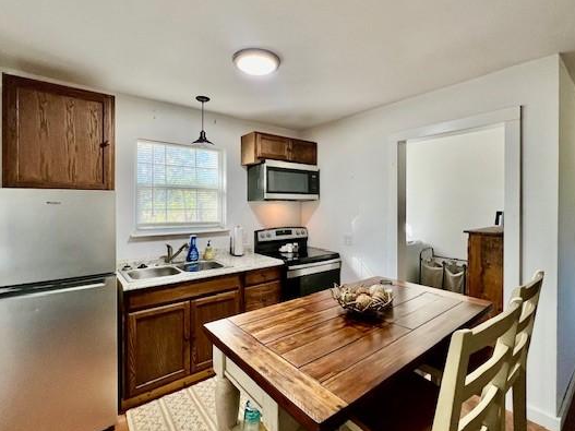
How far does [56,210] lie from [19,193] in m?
0.18

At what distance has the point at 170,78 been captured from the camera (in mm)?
2310

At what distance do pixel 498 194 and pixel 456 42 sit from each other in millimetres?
3022

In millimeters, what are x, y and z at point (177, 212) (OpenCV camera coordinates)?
(-1101, -38, 3062)

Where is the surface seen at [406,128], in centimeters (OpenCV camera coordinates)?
(109, -80, 271)

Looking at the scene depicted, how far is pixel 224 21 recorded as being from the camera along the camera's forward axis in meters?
1.58

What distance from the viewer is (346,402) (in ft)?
2.96

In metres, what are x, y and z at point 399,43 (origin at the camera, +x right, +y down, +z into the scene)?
(0.68, -1.04, 1.77)

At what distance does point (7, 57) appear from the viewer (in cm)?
199

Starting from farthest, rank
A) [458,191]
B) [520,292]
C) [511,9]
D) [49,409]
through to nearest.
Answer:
[458,191]
[49,409]
[511,9]
[520,292]

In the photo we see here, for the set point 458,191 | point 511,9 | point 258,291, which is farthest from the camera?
point 458,191

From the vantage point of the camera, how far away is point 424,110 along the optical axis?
8.43 ft

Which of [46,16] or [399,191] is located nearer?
[46,16]

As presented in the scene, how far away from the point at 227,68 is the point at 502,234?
2.59m

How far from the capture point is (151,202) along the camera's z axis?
290 cm

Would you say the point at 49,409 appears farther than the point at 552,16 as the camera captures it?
Yes

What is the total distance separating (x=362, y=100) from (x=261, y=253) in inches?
75.1

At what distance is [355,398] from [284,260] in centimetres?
210

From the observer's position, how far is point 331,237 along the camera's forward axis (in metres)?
3.59

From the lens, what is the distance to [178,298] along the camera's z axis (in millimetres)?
2335

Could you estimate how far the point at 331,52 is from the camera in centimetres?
191

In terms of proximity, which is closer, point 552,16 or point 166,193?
point 552,16

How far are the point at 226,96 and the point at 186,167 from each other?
865 mm
